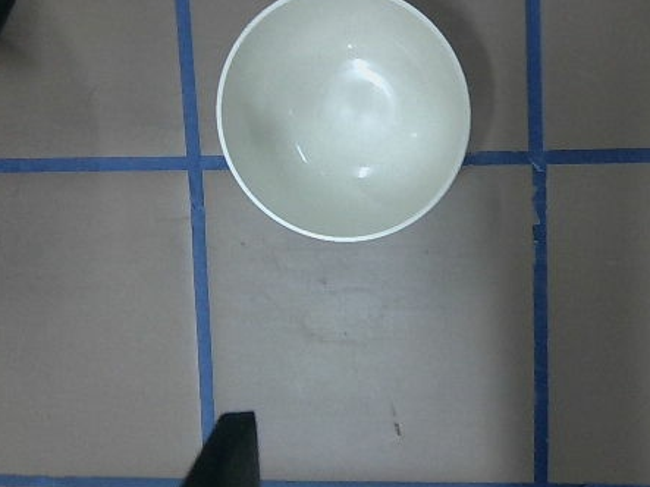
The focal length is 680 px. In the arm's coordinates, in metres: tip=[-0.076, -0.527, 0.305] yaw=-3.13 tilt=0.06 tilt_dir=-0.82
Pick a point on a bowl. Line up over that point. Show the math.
Bowl: pixel (344, 101)
Where the gripper would land: (450, 231)
Error right in the image ≈ -0.071 m
Error up in the image ≈ 0.091 m
Image right, in the arm's axes = (cos(yaw), sin(yaw)) = (cos(-3.13), sin(-3.13)) = (-1.000, -0.012)
Image up, in the arm's axes = (-sin(yaw), cos(yaw)) = (0.012, -1.000)
Move = error right × image right + error up × image up = -0.071 × (-1.000, -0.012) + 0.091 × (0.012, -1.000) = (0.072, -0.090) m
Goal = tip + move = (-0.076, -0.527) + (0.072, -0.090) = (-0.004, -0.617) m
Length of the move = √(0.072² + (-0.090)²) = 0.115 m
Lined up already (within 0.02 m)? 0.115 ≥ 0.02, so no
